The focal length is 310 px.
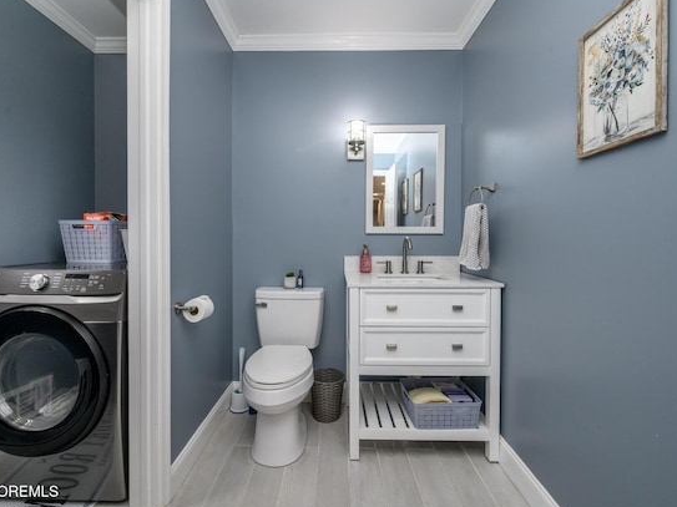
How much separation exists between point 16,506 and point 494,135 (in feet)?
8.89

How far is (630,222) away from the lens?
2.89 ft

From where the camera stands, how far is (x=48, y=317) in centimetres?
115

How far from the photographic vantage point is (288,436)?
155 cm

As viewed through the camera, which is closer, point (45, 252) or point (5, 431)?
point (5, 431)

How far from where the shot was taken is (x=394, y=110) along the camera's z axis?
6.96 feet

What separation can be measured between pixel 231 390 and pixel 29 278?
4.34 feet

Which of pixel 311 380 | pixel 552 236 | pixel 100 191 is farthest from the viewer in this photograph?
pixel 100 191

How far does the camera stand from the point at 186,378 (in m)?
1.46

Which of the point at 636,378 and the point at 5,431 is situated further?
the point at 5,431

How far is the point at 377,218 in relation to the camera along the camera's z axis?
2.15 meters

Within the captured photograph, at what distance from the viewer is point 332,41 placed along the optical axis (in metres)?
2.06

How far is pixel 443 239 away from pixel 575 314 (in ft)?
3.62

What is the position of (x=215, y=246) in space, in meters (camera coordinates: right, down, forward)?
(-0.73, -0.05, 1.83)

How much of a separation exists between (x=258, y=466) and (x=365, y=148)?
1.93 metres

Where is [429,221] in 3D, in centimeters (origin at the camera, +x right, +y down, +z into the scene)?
(62, -22, 214)

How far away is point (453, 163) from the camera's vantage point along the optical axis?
2151mm

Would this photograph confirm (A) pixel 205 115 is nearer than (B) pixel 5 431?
No

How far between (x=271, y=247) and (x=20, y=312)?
127 cm

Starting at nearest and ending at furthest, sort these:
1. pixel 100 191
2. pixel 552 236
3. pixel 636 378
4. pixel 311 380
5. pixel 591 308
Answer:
pixel 636 378
pixel 591 308
pixel 552 236
pixel 311 380
pixel 100 191

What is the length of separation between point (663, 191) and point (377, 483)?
149 cm

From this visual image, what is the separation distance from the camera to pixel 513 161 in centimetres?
150

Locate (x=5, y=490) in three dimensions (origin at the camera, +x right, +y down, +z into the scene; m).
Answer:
(-1.33, 0.94, 1.23)
